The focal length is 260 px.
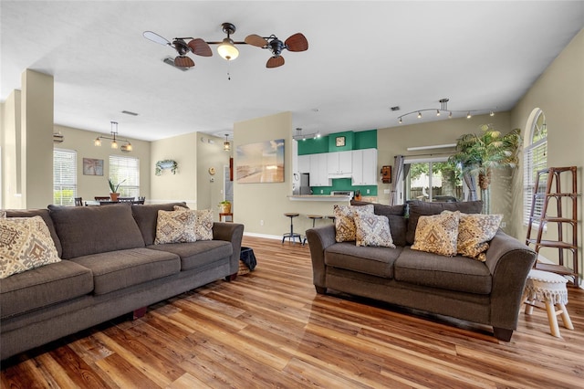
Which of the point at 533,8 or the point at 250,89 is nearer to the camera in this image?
the point at 533,8

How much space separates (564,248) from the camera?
3.20m

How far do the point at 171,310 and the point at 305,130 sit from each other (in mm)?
5924

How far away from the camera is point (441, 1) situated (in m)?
2.39

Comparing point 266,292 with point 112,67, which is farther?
point 112,67

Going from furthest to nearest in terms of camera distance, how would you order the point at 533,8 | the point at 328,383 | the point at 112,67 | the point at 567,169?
the point at 112,67 → the point at 567,169 → the point at 533,8 → the point at 328,383

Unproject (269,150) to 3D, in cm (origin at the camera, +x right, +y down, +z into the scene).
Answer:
(-52, -102, 599)

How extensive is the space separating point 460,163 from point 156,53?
6.31 m

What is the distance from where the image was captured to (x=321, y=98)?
4.88 meters

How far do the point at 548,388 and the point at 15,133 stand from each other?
7.13m

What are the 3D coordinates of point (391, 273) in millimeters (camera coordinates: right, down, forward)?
(885, 699, 2301)

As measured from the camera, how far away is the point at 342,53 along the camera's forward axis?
3291 millimetres

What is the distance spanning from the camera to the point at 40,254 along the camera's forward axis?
1.93 metres

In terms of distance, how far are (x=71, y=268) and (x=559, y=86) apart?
5.58 meters

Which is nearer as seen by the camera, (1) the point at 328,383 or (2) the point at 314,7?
(1) the point at 328,383

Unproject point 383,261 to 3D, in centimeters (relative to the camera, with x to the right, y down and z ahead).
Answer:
(82, 60, 232)

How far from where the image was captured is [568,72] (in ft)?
10.2

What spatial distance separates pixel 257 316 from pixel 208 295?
750 millimetres

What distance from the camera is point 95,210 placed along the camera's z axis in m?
2.66

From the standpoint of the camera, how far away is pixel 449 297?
6.82 ft

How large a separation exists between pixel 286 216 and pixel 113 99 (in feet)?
13.6

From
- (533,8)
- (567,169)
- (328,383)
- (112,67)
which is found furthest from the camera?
(112,67)

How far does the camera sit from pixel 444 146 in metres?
6.28
